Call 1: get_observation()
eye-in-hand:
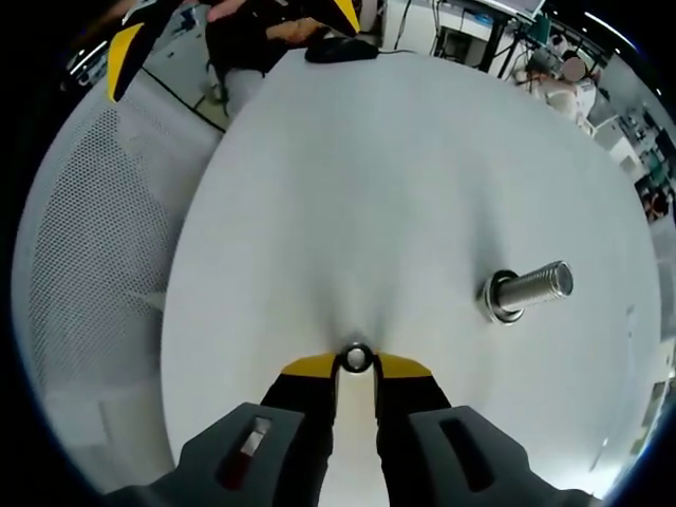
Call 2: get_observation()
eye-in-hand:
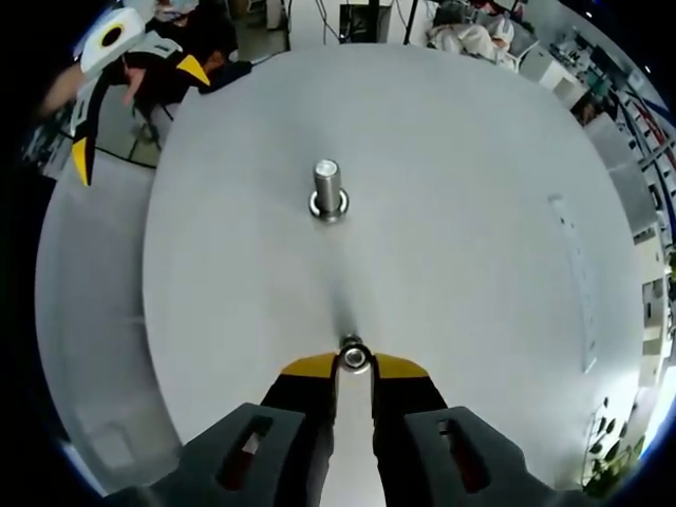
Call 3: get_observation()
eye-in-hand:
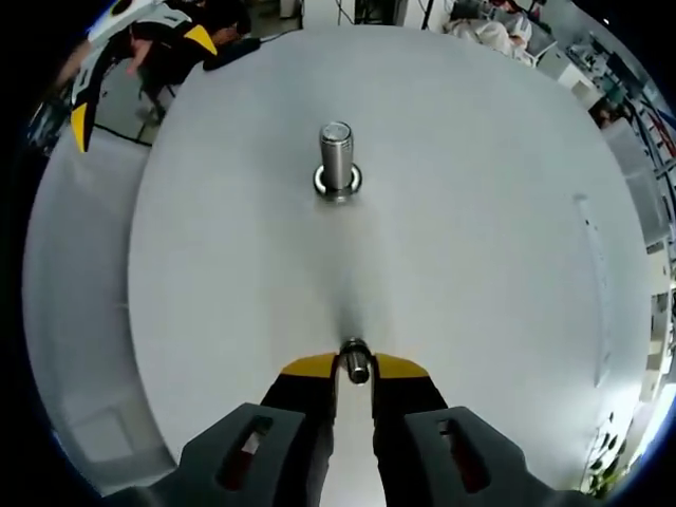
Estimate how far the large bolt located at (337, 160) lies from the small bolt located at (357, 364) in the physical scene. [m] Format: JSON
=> {"value_m": 0.116}
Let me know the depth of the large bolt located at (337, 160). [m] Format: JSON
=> {"value_m": 0.122}
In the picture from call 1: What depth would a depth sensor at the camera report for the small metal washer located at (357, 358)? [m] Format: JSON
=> {"value_m": 0.120}
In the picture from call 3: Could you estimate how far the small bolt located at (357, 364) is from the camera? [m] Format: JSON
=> {"value_m": 0.111}
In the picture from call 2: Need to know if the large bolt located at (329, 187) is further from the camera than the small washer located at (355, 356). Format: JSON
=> {"value": true}
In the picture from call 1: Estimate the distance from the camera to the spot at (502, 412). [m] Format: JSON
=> {"value_m": 0.104}
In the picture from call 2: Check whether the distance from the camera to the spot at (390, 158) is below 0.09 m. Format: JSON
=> {"value": false}
